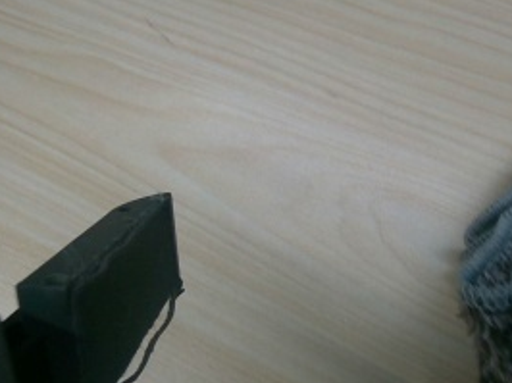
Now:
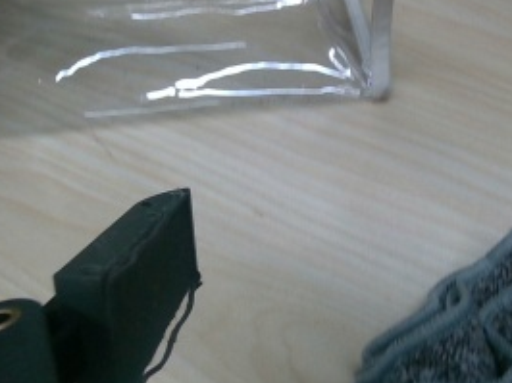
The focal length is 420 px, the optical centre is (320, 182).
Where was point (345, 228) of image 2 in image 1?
[425, 109]
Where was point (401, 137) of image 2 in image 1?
[474, 24]
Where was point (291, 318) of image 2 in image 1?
[379, 193]
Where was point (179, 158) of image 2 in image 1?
[242, 43]
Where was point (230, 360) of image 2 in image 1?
[319, 233]
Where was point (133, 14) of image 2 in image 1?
out of view
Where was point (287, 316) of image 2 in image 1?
[374, 191]
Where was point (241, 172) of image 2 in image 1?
[309, 56]
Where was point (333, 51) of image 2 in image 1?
out of view
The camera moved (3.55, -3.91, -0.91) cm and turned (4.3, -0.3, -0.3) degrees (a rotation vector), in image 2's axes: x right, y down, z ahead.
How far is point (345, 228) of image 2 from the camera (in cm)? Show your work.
Match in image 1: (425, 109)
Lens distortion: small
Without the rotation = (425, 109) rotated by (-4.3, 0.3, 0.3) degrees = (427, 142)
Shift in y = 142 − 228 = -86 px
Pixels from centre = 142 − 182 = -40 px
Depth = (focal length × move down − pixels from centre × move ahead) / shift = (420 × (-3.91) − (-40) × (-0.91)) / (-86) = (-1642.2 − 36.4) / (-86) = -1678.6 / (-86) = 19.5 cm
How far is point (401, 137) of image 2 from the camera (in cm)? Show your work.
Match in image 1: (474, 24)
Lens distortion: small
Without the rotation = (474, 24) rotated by (-4.3, 0.3, 0.3) degrees = (473, 60)
Shift in y = 60 − 137 = -77 px
Pixels from centre = 60 − 182 = -122 px
Depth = (focal length × move down − pixels from centre × move ahead) / shift = (420 × (-3.91) − (-122) × (-0.91)) / (-77) = (-1642.2 − 111.02) / (-77) = -1753.22 / (-77) = 22.8 cm
